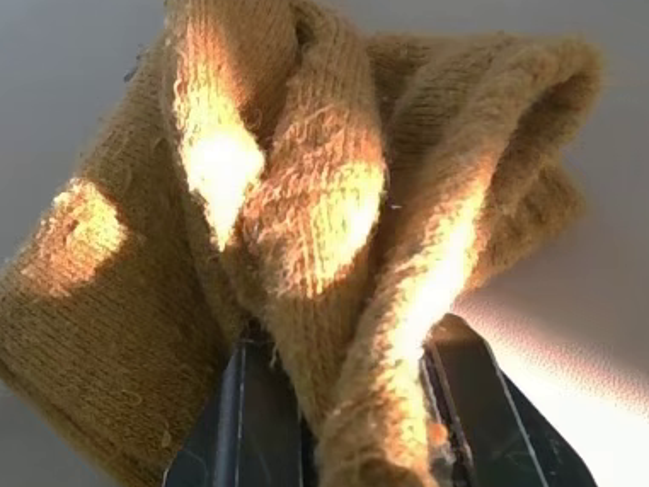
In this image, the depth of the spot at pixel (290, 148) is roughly eighty-four millimetres.
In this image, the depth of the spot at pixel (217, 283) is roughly eighty-eight millimetres.
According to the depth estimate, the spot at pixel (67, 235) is ninety-two millimetres from the camera.
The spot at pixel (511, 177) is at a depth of eighty-seven millimetres.
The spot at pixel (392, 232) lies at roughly seventy-five millimetres from the camera.
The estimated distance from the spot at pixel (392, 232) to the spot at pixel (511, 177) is twenty-one millimetres.
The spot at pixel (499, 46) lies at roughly eighty-seven millimetres from the camera.
